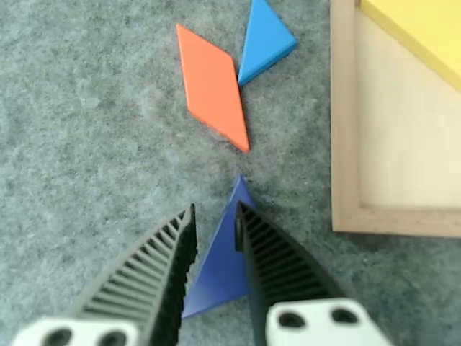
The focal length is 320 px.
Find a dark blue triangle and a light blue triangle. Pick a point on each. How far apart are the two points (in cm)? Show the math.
Dark blue triangle: pixel (220, 267), depth ≈ 13.8 cm
Light blue triangle: pixel (263, 40), depth ≈ 15.7 cm
Difference in the image plane ≈ 10.6 cm
Depth difference = 15.7 - 13.8 = 1.9 cm
Distance = sqrt(difference in the image plane^2 + depth difference^2) = sqrt(10.6^2 + 1.9^2) = 10.8 cm
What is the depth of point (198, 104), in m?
0.155
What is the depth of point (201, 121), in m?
0.161
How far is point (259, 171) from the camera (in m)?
0.153
